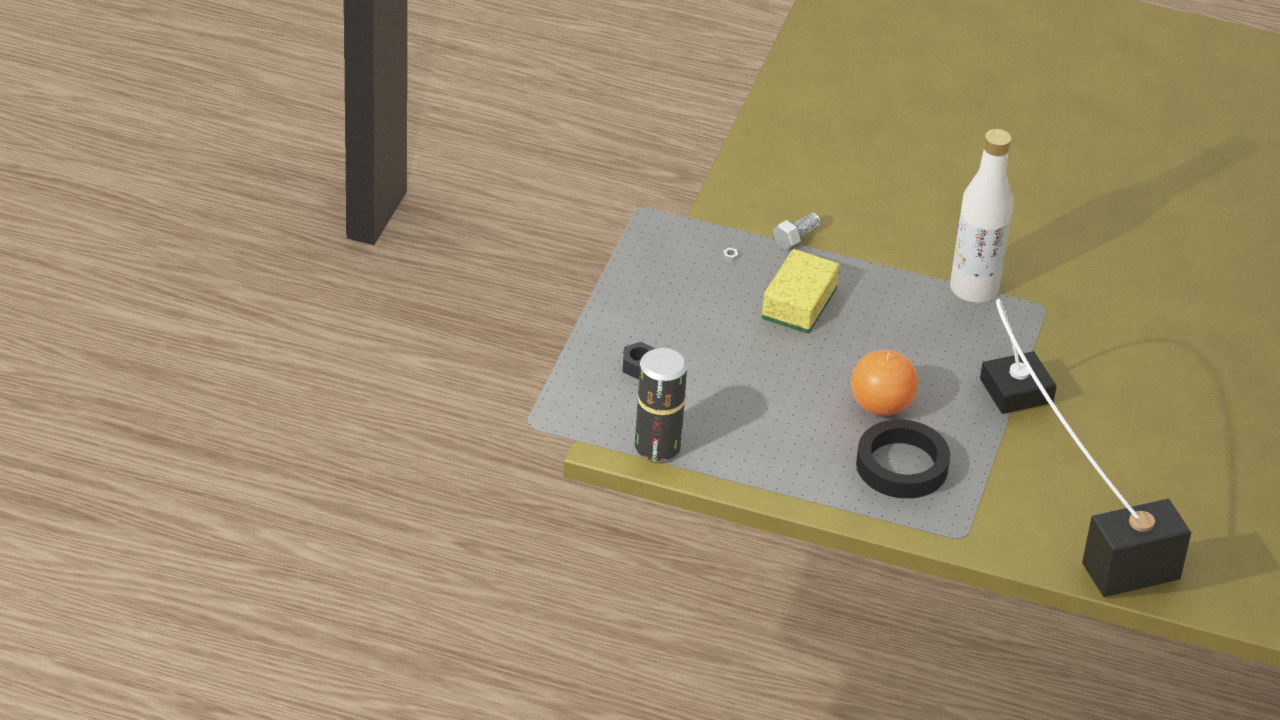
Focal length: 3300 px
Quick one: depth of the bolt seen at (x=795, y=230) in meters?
roughly 4.03 m

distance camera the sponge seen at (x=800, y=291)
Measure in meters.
roughly 3.93 m

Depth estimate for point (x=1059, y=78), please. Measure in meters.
roughly 4.33 m

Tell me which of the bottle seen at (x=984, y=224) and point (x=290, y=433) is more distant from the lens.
point (x=290, y=433)

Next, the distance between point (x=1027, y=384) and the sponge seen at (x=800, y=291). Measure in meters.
roughly 0.30 m

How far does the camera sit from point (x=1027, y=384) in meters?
roughly 3.84 m

